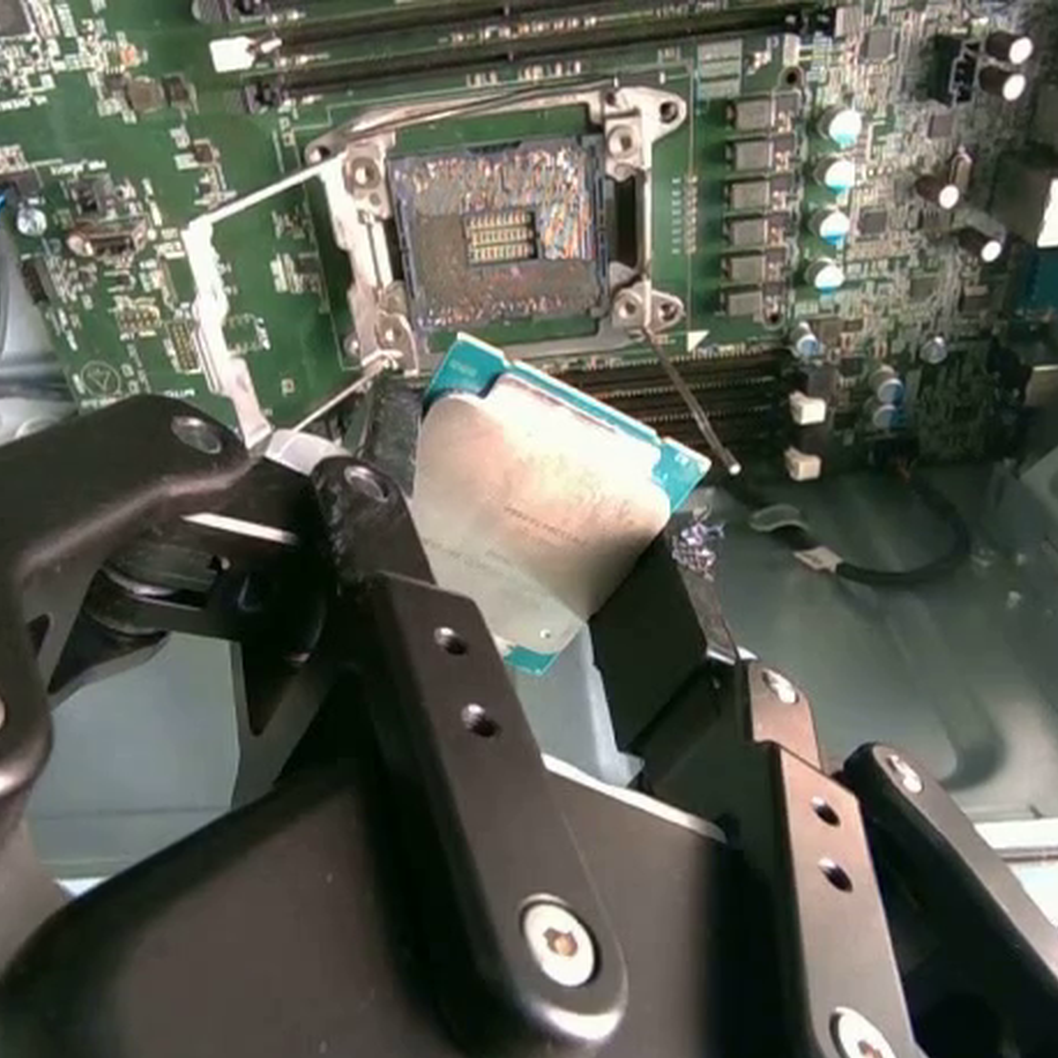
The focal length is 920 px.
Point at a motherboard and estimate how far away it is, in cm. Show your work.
Pixel: (273, 197)
Edges: (19, 239), (1040, 239)
Span in pixels = 1040 - 19 = 1021 px
Physical span ≈ 28.3 cm
Depth = focal length * physical span / span in pixels = 920 * 28.3 / 1021 = 25.5 cm
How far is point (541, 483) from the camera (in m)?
0.138
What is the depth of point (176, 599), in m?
0.108
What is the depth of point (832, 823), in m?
0.094
